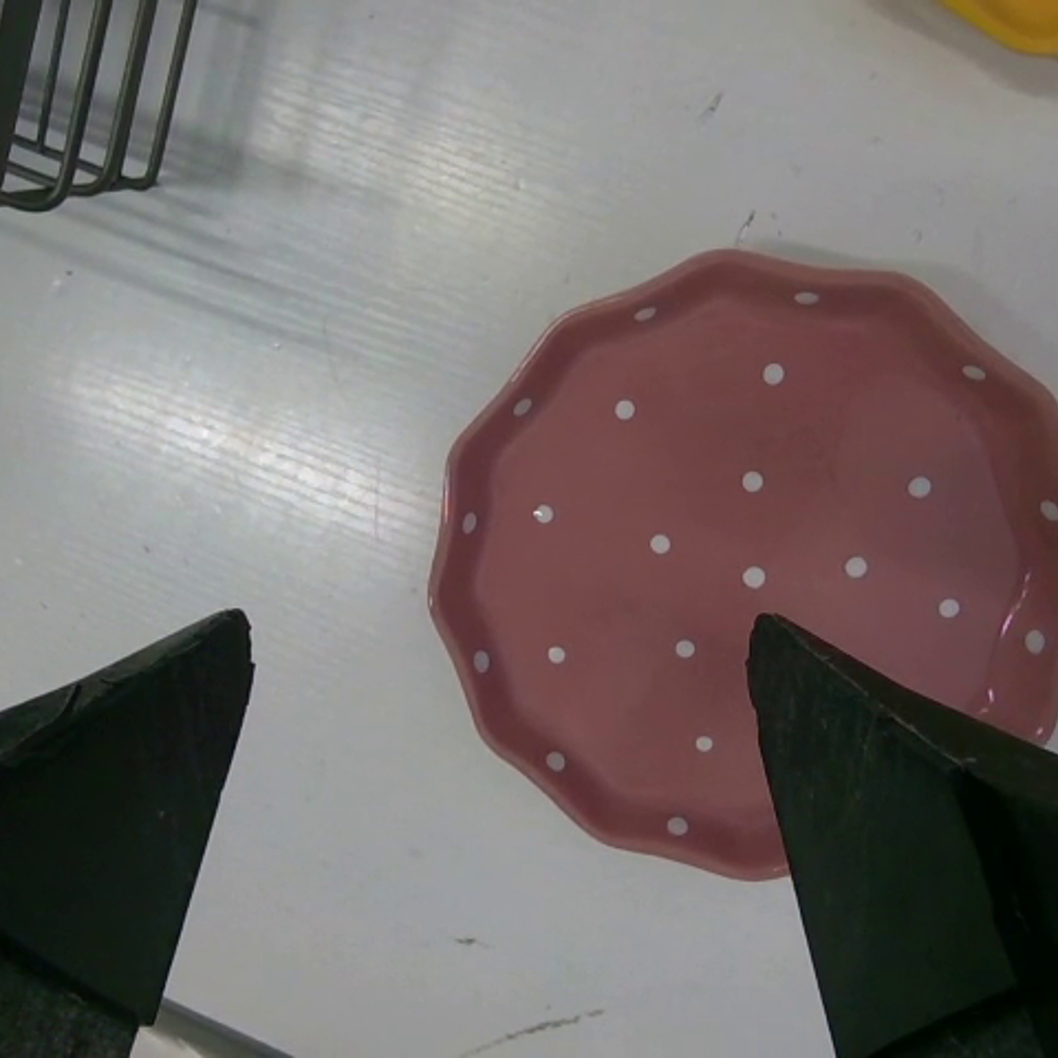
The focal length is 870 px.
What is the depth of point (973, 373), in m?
0.245
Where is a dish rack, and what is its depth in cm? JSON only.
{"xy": [5, 113], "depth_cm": 18.7}
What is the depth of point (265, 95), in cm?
28.1
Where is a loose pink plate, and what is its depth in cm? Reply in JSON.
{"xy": [763, 563], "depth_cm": 27.6}
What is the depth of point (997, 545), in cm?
26.1
